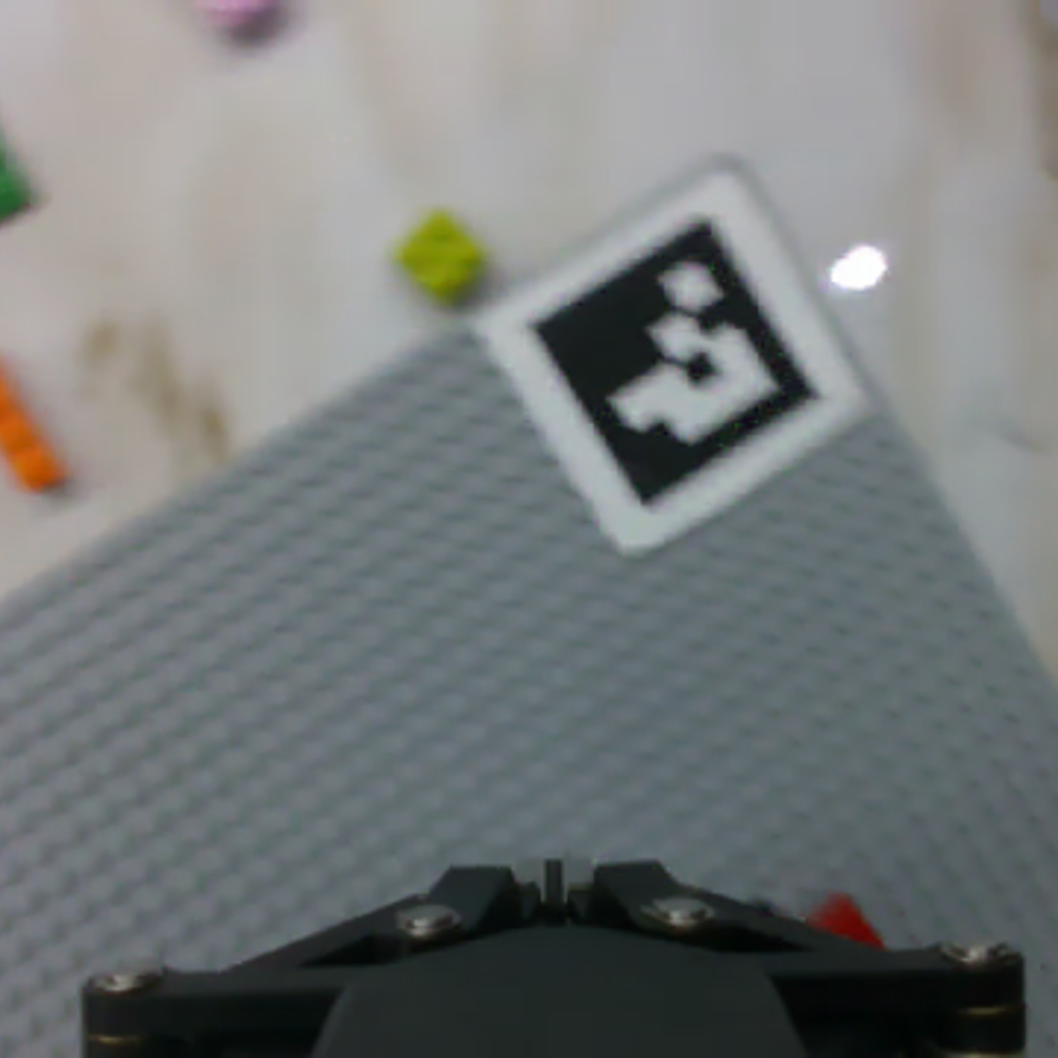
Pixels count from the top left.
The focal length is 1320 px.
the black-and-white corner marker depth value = 12.1 in.
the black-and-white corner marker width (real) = 2.8 in.
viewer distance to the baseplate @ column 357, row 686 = 12.0 in.
